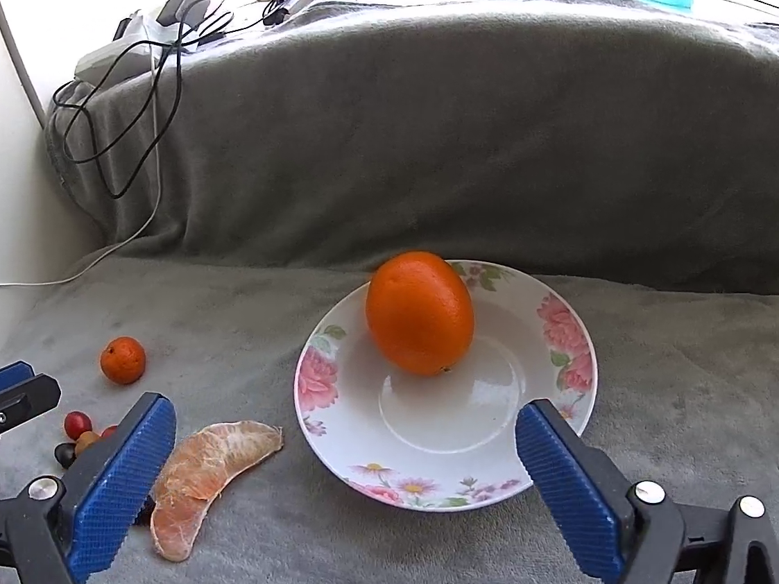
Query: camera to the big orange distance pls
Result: About 0.239 metres
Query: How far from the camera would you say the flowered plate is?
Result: About 0.243 metres
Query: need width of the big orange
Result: About 0.064 metres
